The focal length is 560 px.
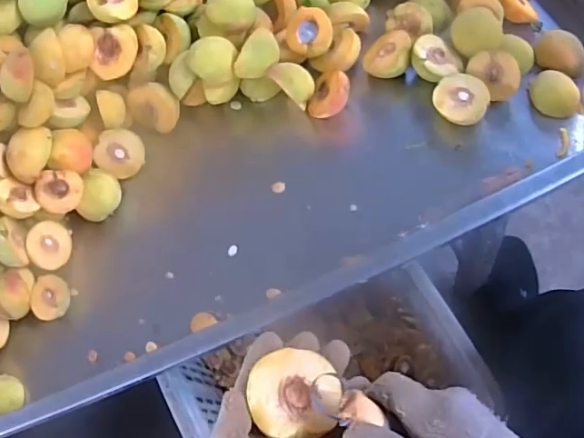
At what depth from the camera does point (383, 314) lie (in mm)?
893

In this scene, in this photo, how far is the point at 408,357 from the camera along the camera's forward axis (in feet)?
2.68

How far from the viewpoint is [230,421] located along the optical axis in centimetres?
35.6

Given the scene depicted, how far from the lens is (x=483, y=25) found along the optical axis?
607 millimetres

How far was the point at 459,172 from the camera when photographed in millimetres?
581

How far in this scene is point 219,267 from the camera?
2.005ft
